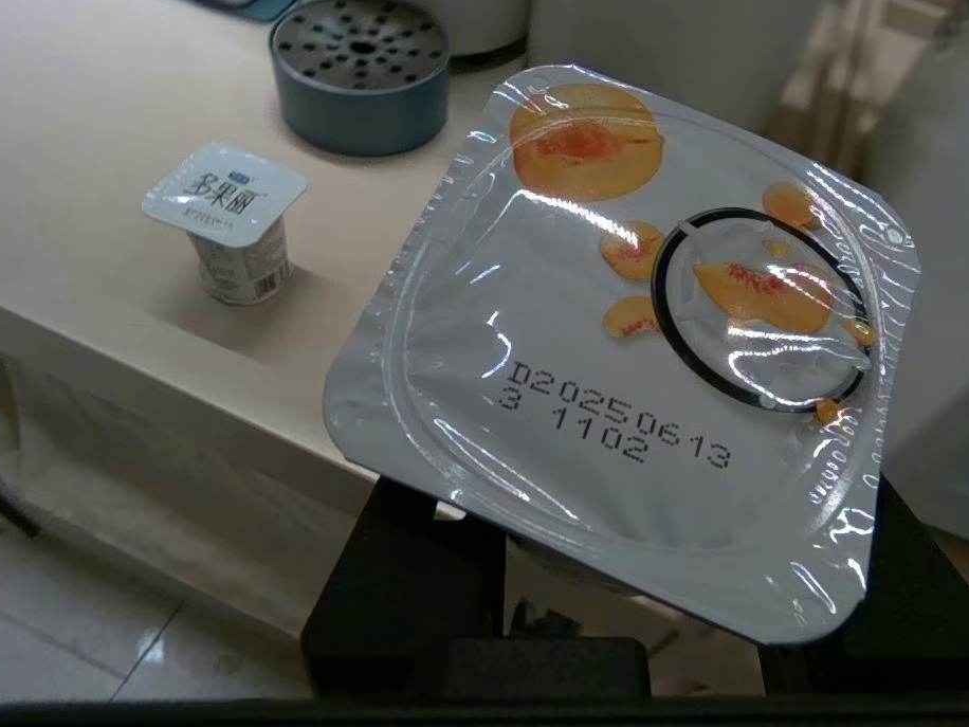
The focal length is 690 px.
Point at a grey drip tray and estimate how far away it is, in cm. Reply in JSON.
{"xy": [362, 71], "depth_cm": 45.3}
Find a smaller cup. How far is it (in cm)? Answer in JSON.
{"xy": [227, 224], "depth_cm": 34.3}
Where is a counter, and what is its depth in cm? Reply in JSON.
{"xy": [33, 124], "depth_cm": 44.1}
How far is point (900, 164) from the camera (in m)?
0.443
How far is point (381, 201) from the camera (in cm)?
45.3
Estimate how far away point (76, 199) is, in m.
0.411
